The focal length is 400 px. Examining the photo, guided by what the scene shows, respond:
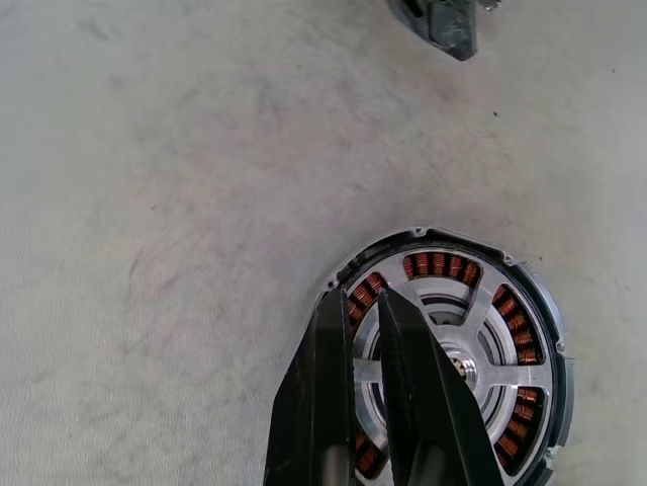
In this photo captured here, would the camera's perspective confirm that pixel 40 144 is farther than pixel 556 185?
No

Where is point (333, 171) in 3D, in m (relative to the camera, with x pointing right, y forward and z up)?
(0.006, 0.160, 0.028)

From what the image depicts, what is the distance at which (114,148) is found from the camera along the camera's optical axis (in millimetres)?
144

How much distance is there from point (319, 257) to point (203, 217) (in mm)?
45

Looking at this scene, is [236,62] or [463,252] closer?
[463,252]

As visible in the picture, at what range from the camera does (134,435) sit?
0.126m

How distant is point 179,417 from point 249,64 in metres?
0.135

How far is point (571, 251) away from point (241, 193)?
5.74 inches

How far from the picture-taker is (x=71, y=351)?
127 mm

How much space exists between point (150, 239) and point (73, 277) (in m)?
0.027

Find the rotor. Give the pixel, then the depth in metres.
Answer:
[496, 349], 0.126 metres

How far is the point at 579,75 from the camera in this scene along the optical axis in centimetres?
20.0

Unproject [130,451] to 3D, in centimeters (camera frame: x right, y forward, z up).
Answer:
(-6.0, 12.5, -6.6)

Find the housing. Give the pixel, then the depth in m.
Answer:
(541, 304), 0.129 m

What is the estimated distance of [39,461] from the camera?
11.9 centimetres

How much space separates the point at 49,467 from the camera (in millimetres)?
120

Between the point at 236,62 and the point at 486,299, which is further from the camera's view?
the point at 236,62

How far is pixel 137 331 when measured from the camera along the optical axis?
0.133m

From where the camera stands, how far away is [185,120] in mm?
151
